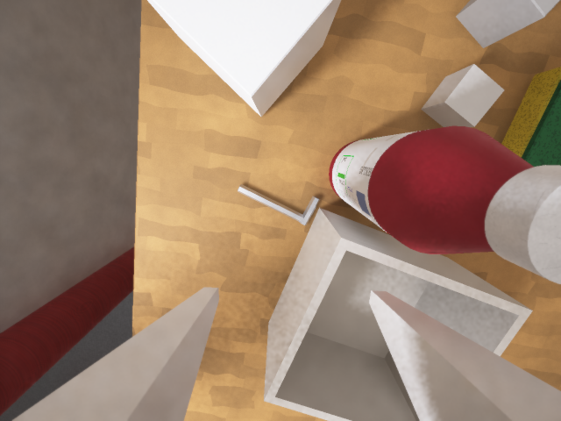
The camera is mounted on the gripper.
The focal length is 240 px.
### Is the bottle located at column 455, row 196 further back in the scene than the box located at column 252, row 39? Return a boolean.
False

### 200 millimetres — is the surface at column 460, row 224 closer than that to the camera? Return a boolean.
True

### Could you estimate how far the surface at column 208, row 46 is from the camera (millimeters)?
132 millimetres

### Depth reading at the cube located at column 463, row 98 (millimeters)?
185 millimetres

### The hex key located at column 280, row 206 vs the bin located at column 347, row 328: is the first one farther from the camera? Return a boolean.
False

### distance the bottle located at column 455, row 196 and the surface at column 208, row 46
Give it in millimeters.
138 millimetres

